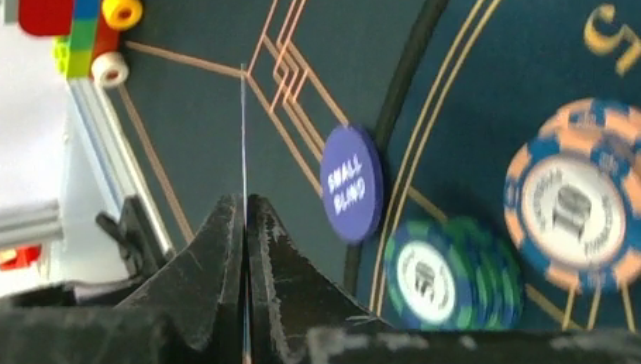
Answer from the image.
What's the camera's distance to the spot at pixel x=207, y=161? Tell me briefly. 38.5 centimeters from the camera.
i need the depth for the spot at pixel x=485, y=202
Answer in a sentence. The camera is 20.6 centimeters from the spot at pixel x=485, y=202.
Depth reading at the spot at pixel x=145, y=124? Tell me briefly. 46.6 centimeters.
